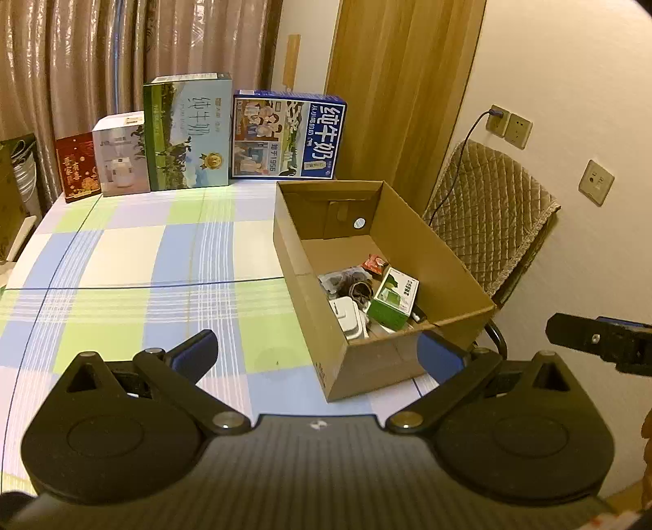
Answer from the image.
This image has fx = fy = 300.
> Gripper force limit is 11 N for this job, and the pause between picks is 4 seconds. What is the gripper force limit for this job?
The gripper force limit is 11 N.
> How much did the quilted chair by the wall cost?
The photo can't show what the chair cost, so I can't tell.
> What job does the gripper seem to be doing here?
It seems to be putting items into the open box on the table or taking them out, though a single photo can't confirm which.
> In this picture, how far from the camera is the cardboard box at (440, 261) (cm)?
43.1
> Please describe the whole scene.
A table with a pastel checked cloth holds an open brown box with small items and cables inside, and a row of upright packages stands along the far edge. Behind it are shiny curtains, a wooden door and a pale wall with sockets, with a quilted chair to the right. Dark gripper parts fill the bottom of the view.
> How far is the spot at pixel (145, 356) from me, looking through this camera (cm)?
8.4
